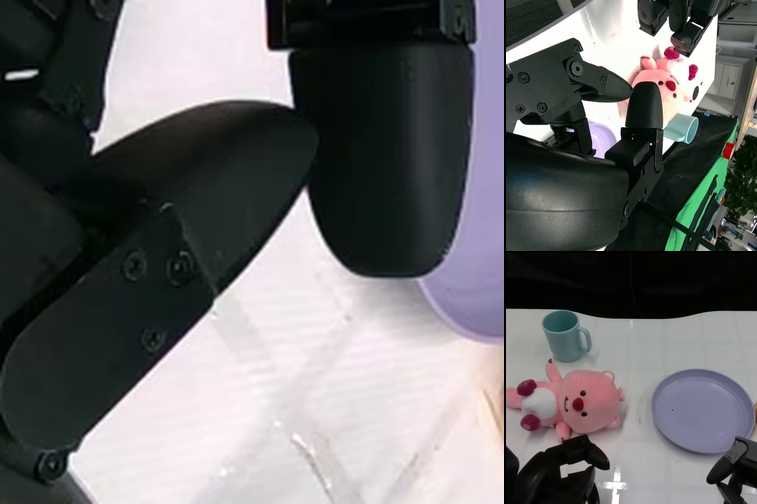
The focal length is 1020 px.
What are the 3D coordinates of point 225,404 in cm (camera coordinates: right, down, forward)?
(-0.8, 5.0, 34.7)

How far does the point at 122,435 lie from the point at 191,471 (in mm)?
37

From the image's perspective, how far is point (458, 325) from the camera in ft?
1.299

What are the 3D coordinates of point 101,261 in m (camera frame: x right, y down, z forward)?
(-0.015, 0.001, 0.107)

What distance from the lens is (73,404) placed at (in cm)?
10.5

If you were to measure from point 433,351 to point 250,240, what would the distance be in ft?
1.011

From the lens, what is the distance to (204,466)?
0.349 meters

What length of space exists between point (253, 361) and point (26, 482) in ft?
0.817

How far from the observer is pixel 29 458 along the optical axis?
0.339ft

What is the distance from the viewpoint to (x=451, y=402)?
44.4 centimetres

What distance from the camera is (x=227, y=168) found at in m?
0.122

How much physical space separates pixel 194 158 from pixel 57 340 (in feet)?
0.096

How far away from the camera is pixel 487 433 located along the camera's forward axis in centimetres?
47.2

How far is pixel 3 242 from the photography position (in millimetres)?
99

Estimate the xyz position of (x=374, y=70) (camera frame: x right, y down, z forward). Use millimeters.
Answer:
(17, -25, 140)

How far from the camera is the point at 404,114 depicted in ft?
0.464
